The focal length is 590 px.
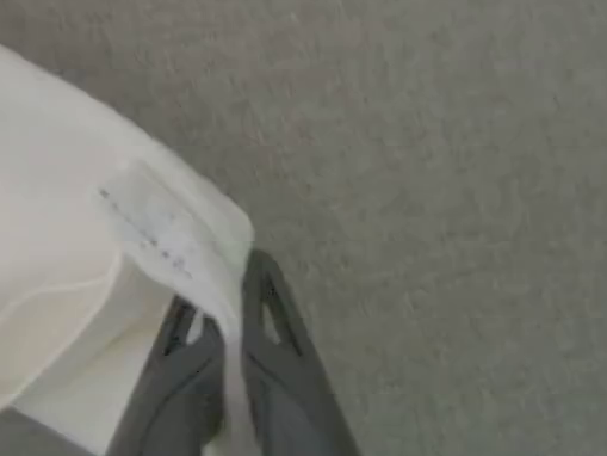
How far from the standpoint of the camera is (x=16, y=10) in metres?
0.13

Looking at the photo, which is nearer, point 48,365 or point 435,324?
point 48,365

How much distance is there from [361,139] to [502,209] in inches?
1.44

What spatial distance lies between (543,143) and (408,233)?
4.1cm

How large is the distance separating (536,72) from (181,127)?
0.09 m

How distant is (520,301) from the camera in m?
0.14

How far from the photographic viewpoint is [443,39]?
14.6 centimetres

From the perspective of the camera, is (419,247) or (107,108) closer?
(107,108)

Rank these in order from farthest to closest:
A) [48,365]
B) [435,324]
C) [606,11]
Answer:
[606,11]
[435,324]
[48,365]

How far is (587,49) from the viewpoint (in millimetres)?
154

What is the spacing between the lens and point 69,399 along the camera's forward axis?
11.5 centimetres

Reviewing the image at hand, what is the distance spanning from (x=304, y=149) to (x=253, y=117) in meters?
0.01

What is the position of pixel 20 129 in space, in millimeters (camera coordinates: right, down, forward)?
(-60, -21, 118)

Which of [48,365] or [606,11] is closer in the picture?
[48,365]

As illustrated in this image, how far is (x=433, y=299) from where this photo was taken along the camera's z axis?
13.6 cm

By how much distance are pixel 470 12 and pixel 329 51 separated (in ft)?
0.13

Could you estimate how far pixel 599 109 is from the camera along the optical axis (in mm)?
152

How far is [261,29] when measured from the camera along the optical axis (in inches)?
5.44

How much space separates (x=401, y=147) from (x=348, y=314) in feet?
0.13

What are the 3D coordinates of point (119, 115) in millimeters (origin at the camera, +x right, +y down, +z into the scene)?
(-38, -23, 116)

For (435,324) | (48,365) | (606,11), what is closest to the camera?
(48,365)

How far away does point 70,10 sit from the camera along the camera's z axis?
0.13 meters

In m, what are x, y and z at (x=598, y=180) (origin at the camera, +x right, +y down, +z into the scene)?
(0.070, -0.011, 0.148)
